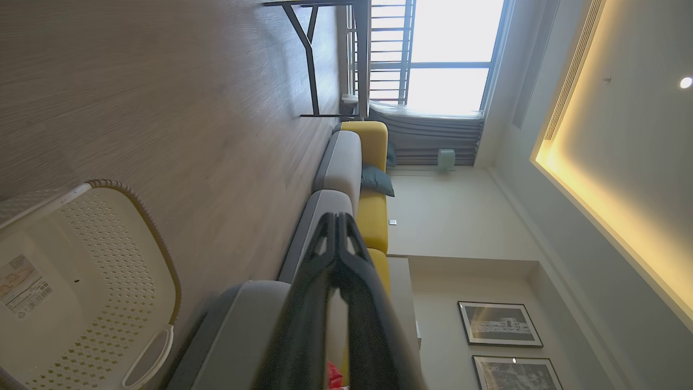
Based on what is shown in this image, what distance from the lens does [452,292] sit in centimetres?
240.7

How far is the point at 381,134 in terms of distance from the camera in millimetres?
2966

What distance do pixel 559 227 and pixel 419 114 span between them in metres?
2.02

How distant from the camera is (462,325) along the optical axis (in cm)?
214.9

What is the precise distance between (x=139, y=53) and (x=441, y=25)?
3.33m

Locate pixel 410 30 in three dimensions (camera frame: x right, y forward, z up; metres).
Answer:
(0.788, 3.118, 1.864)

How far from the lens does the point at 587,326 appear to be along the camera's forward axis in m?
1.81

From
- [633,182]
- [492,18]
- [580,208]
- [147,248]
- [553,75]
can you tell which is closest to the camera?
[147,248]

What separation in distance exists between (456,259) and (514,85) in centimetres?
216.7

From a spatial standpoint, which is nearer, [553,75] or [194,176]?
[194,176]

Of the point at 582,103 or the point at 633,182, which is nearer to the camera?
the point at 633,182

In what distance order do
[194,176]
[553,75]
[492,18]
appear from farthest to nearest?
[492,18] → [553,75] → [194,176]

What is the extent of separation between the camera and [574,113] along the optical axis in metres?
2.18

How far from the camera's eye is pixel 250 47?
106.3 centimetres

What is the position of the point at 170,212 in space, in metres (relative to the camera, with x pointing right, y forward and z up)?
(-0.437, 0.661, -0.064)

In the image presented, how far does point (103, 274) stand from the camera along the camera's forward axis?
0.45 m

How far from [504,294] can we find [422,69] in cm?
270.9

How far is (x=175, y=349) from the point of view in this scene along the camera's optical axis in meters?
0.67

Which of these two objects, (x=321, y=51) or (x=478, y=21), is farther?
(x=478, y=21)

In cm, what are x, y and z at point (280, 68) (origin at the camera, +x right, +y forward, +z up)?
(-33.4, 137.5, 61.6)

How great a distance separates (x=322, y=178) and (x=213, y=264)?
131.0cm

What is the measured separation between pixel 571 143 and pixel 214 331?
2.85 m

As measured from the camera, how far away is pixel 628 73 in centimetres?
167.0
